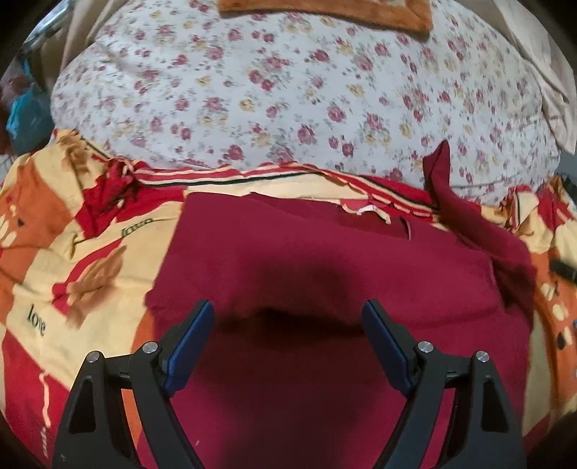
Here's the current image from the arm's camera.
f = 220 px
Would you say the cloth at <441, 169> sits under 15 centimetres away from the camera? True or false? false
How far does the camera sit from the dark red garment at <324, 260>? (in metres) ~0.195 metres
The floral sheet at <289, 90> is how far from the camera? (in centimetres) ~28.4 centimetres
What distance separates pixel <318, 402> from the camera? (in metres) ~0.119 metres
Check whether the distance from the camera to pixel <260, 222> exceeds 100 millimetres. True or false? true
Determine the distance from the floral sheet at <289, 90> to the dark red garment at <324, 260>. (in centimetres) ~26.5 centimetres
